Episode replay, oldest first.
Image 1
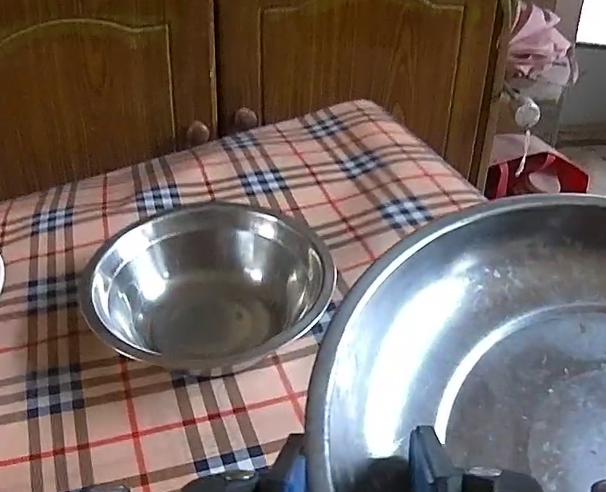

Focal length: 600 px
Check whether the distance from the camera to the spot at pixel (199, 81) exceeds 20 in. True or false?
true
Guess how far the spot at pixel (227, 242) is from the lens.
17.8 in
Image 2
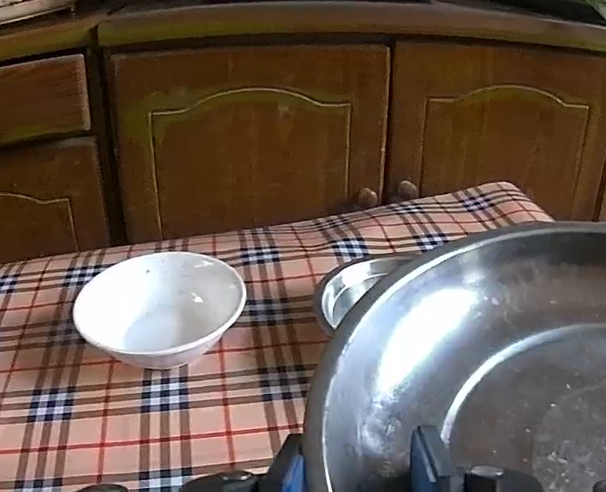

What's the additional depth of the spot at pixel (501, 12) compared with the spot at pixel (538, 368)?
22.9 in
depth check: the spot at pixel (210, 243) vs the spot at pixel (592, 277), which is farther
the spot at pixel (210, 243)
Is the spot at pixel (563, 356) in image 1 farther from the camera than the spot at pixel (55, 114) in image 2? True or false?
false
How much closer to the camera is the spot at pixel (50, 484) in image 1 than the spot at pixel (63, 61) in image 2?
15.5 in
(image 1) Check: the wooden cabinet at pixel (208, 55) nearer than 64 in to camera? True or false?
true
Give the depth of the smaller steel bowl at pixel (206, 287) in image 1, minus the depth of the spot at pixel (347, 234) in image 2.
-10.7 in
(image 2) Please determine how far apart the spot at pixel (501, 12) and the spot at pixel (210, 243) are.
20.3 in
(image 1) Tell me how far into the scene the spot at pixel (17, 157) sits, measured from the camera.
26.3 in
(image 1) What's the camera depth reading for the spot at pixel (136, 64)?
25.9 in
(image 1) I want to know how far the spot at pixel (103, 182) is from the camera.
24.4 in
